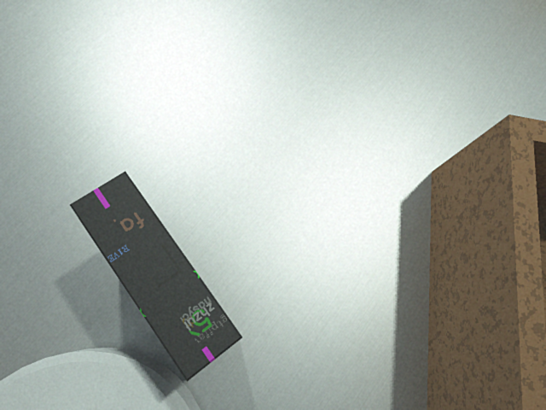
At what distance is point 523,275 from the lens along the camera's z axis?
0.546 feet

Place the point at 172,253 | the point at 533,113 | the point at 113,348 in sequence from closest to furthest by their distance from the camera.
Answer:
the point at 172,253
the point at 113,348
the point at 533,113

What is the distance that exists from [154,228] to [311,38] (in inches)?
7.46

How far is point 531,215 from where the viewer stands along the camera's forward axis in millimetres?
175

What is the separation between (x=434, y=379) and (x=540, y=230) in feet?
0.393

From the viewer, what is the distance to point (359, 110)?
0.267 m

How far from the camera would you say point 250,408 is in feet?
0.685

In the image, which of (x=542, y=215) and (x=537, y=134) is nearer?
(x=537, y=134)

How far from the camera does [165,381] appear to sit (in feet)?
0.589

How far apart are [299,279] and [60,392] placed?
0.419ft

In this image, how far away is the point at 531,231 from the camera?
172 mm

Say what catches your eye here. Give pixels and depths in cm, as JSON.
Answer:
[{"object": "box", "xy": [156, 275], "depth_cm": 15.2}]

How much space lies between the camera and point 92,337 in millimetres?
210

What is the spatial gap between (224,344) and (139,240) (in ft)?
0.169

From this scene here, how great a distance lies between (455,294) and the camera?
0.209m

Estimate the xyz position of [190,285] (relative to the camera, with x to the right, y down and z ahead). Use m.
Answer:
(-0.031, 0.031, 0.152)

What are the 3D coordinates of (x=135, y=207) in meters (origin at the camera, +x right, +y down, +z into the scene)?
(-0.055, 0.001, 0.159)

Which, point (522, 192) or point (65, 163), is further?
point (65, 163)
